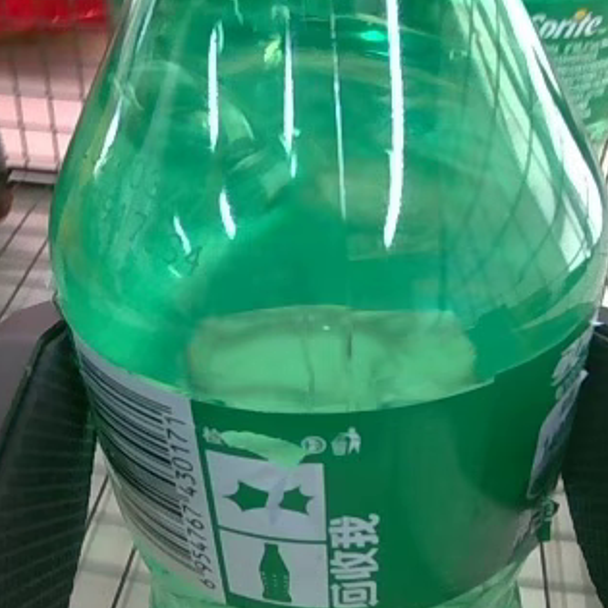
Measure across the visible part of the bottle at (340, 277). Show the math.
True size ≈ 5.1 cm
Edges: (56, 277), (603, 277)
Size in the image = 603 - 56 = 547 px
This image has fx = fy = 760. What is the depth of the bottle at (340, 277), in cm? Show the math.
Distance from the camera = focal length × true size / size in the image = 760 × 5.1 / 547 = 7.1 cm
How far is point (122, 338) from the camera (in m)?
0.07
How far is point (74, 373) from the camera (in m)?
0.08
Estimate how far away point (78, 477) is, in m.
0.09
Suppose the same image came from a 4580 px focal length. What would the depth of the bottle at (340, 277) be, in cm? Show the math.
Distance from the camera = focal length × true size / size in the image = 4580 × 5.1 / 547 = 42.7 cm
